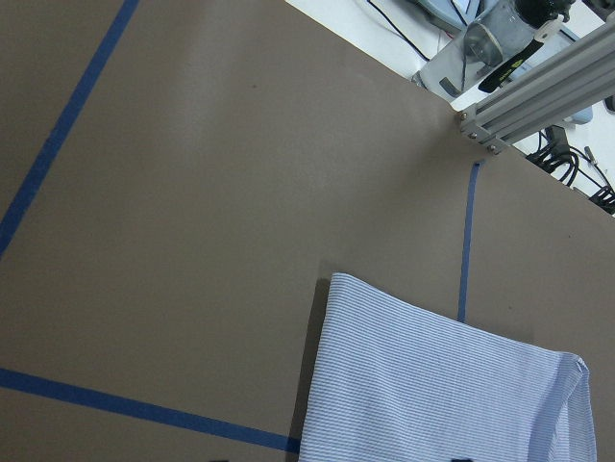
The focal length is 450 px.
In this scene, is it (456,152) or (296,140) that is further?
(456,152)

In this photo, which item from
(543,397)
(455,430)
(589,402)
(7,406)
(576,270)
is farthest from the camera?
(576,270)

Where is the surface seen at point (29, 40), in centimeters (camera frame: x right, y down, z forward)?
(-20.3, -14.1, 32.4)

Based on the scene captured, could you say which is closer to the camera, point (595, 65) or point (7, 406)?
point (7, 406)

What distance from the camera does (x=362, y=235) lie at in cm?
42.7

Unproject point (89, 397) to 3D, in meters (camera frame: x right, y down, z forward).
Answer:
(-0.138, 0.104, 0.283)

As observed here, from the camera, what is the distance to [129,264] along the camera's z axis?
12.45 inches

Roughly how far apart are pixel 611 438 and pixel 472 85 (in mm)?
482

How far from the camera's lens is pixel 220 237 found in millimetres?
356

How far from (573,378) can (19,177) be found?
1.903ft

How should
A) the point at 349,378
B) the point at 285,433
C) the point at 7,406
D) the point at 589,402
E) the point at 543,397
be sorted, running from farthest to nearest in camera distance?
1. the point at 589,402
2. the point at 543,397
3. the point at 349,378
4. the point at 285,433
5. the point at 7,406

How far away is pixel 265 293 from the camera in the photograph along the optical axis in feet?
1.187

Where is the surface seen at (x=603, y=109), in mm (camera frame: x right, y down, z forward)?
(661, -277, 993)

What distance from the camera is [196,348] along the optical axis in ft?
1.060

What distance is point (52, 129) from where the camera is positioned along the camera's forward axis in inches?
12.43

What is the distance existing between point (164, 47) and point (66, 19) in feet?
0.243

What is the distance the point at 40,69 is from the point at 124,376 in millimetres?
227

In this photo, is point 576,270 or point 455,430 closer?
point 455,430

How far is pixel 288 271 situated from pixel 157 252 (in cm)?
10.8

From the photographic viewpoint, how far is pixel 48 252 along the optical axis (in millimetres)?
294

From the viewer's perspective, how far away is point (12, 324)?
274 mm

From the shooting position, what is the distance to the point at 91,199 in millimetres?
316

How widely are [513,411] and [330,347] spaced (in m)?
0.227
